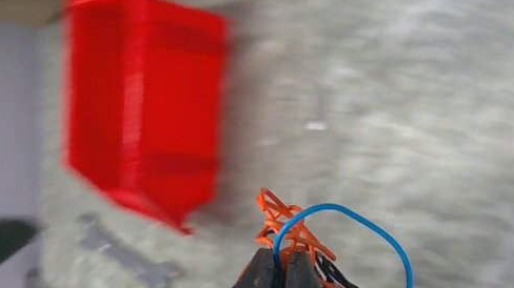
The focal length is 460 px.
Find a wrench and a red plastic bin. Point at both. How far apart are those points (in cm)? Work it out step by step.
Wrench: at (154, 272), depth ≈ 44.1 cm
Red plastic bin: at (149, 43), depth ≈ 30.0 cm
Gap across the image ≈ 17.8 cm
Depth gap = 44.1 - 30.0 = 14.1 cm
Straight-line distance = √(gap across the image² + depth gap²) = √(17.8² + 14.1²) = 22.7 cm
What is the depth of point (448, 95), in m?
0.24
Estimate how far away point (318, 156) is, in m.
0.30
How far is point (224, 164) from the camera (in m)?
0.37
